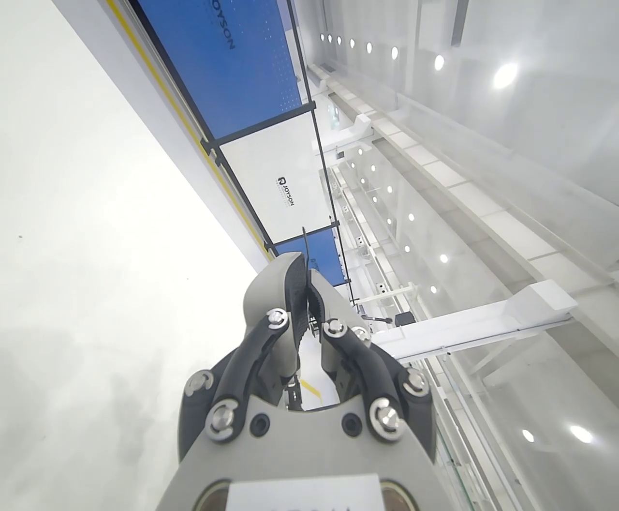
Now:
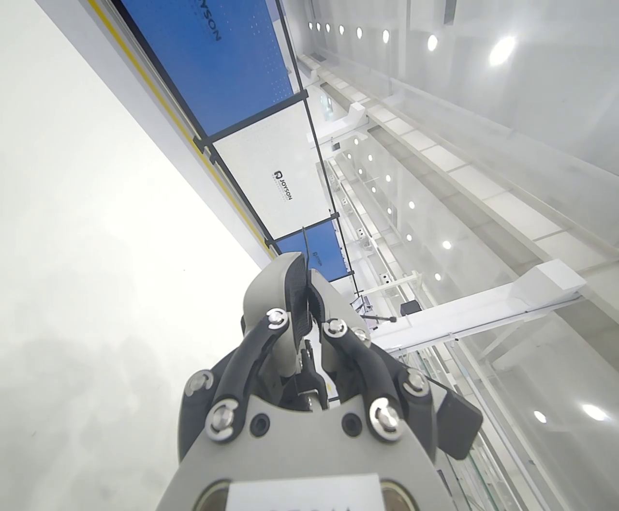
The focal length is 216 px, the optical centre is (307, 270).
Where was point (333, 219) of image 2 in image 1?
[333, 227]
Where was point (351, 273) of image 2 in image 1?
[348, 281]
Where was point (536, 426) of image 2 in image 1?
[524, 444]
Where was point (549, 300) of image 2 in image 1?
[541, 320]
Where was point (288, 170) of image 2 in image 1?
[292, 176]
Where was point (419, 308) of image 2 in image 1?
[413, 319]
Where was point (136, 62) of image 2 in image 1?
[149, 64]
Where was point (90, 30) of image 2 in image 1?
[106, 30]
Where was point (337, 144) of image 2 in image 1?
[342, 153]
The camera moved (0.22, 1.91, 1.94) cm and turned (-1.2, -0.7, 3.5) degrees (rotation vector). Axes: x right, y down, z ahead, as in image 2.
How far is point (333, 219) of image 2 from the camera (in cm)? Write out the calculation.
Match in image 1: (333, 227)
Lens distortion: small
With the camera's turn undone = (333, 227) rotated by (1.2, 0.7, -3.5) degrees = (333, 221)
Disparity in y = 221 - 219 = 2 px, too small to triangulate
Depth by eye: about 280.1 cm
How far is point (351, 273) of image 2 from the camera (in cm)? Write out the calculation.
Match in image 1: (348, 281)
Lens distortion: small
With the camera's turn undone = (348, 281) rotated by (1.2, 0.7, -3.5) degrees = (351, 274)
Disparity in y = 274 - 273 = 1 px, too small to triangulate
Depth by eye: about 342.7 cm
